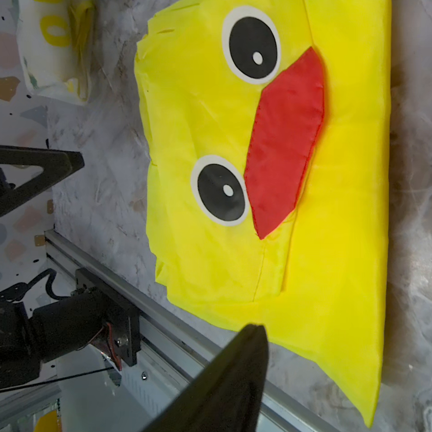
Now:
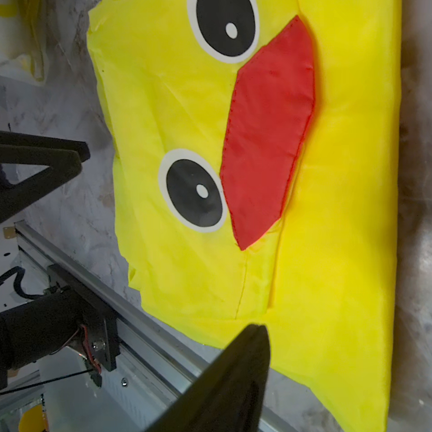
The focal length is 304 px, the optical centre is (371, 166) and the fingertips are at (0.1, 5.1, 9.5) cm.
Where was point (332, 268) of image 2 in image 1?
[335, 252]
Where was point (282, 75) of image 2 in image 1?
[298, 93]
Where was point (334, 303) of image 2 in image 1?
[337, 283]
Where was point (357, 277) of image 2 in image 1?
[356, 258]
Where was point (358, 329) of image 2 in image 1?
[357, 306]
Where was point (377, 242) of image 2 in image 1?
[372, 228]
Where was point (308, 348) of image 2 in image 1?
[315, 326]
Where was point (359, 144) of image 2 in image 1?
[358, 146]
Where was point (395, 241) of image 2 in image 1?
[387, 226]
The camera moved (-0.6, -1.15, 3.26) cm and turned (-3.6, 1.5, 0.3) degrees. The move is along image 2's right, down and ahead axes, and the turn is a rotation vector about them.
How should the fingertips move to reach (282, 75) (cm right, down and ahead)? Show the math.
Match in image 1: (298, 93)
Lens distortion: small
With the camera's turn undone = (298, 93) rotated by (3.6, -1.5, -0.3) degrees = (288, 72)
Shift in x = 288 - 282 = 6 px, too small to triangulate
Estimated depth ≈ 14.6 cm
Right of the camera ≈ -4.3 cm
Down from the camera ≈ -4.1 cm
From the fingertips = (right, down, depth) - fingertips = (-4.3, -4.1, 14.6) - (0.1, 5.1, 9.5) = (-4.4, -9.2, 5.1) cm
Is that point where the fingertips would close? no
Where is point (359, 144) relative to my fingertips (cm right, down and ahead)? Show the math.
Match in image 1: (358, 146)
Lens distortion: small
With the camera's turn undone = (358, 146) rotated by (3.6, -1.5, -0.3) degrees = (350, 127)
Shift in y = 127 - 144 = -17 px
Pixels from centre = 127 - 166 = -39 px
Depth = (focal length × move down - pixels from centre × move ahead) / shift = (304 × (-1.15) - (-39) × 3.26) / (-17) = (-349.6 - (-127.14)) / (-17) = -222.46 / (-17) = 13.1 cm
Right of the camera = (x - centre x) × depth / focal length = (359 - 371) × 13.1 / 304 = -0.5 cm
Down from the camera = (y - centre y) × depth / focal length = (144 - 166) × 13.1 / 304 = -0.9 cm
From the fingertips = (right, down, depth) - fingertips = (-0.5, -0.9, 13.1) - (0.1, 5.1, 9.5) = (-0.6, -6.0, 3.6) cm
Is that point where the fingertips would close? no
